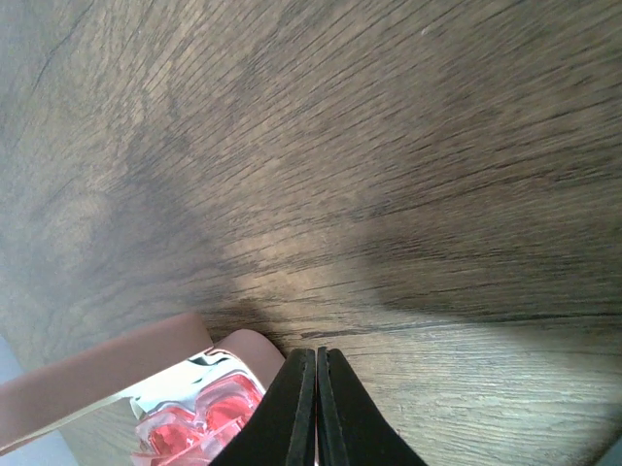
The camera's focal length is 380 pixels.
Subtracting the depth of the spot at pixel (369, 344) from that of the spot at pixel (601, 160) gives -4.8 cm.
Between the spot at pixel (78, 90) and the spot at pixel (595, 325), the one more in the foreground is the spot at pixel (595, 325).
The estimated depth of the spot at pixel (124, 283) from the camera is 20.7 cm.
